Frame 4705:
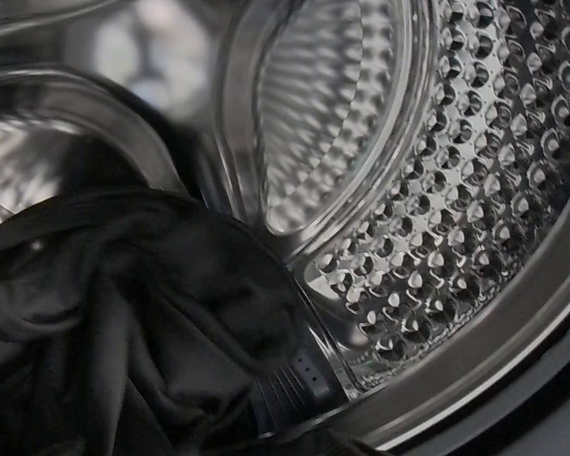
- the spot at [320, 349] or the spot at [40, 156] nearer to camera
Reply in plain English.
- Should be the spot at [40, 156].
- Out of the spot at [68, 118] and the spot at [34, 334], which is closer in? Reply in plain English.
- That's the spot at [34, 334].
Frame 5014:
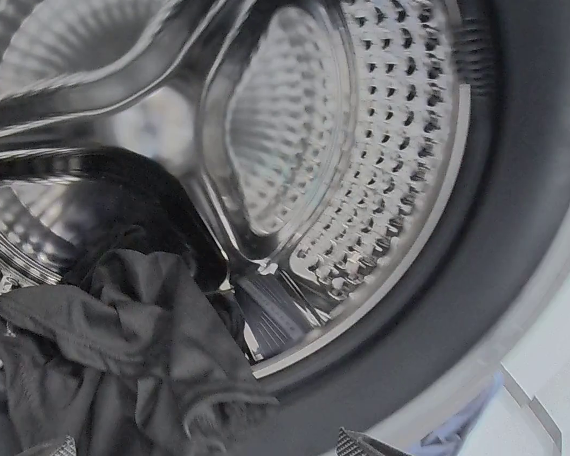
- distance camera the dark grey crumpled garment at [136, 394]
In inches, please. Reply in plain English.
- It's roughly 4.8 inches from the lens.
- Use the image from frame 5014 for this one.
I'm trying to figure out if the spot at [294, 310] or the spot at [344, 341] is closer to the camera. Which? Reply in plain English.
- It looks like the spot at [344, 341] is nearer.
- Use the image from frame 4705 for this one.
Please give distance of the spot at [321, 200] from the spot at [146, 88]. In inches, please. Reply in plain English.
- Around 8.3 inches.
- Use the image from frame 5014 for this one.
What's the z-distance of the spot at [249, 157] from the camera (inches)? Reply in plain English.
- Its depth is about 13.6 inches.
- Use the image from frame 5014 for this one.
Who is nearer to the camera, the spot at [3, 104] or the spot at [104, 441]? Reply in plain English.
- It's the spot at [104, 441].
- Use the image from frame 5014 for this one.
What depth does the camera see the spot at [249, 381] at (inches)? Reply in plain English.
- Looks like 5.8 inches.
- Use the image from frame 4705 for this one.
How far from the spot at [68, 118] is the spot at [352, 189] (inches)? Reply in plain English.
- Around 10.9 inches, point to point.
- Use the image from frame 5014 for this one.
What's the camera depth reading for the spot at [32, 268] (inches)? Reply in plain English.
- About 10.4 inches from the camera.
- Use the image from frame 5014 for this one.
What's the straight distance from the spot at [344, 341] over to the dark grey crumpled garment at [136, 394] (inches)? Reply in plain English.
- I get 5.7 inches.
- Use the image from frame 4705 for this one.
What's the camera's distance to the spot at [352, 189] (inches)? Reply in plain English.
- About 12.8 inches from the camera.
